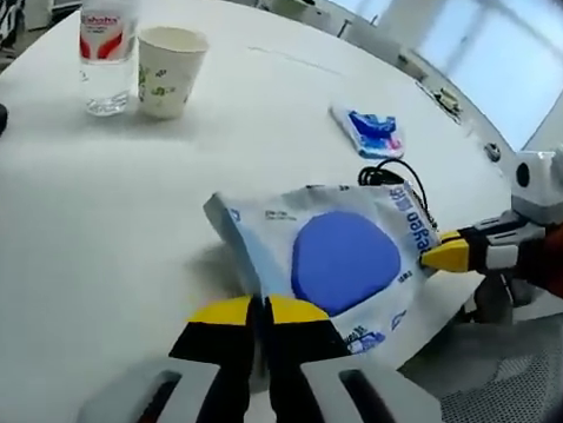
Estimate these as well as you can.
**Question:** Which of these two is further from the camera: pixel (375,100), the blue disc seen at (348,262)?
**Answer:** pixel (375,100)

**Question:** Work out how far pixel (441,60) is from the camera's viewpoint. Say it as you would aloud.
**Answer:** one hundred ninety-one centimetres

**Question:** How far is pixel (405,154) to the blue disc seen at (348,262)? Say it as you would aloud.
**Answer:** thirty-three centimetres

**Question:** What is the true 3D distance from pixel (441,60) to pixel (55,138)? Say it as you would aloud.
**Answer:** three hundred four centimetres

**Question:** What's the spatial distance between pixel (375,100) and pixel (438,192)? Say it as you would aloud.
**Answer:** twenty-eight centimetres

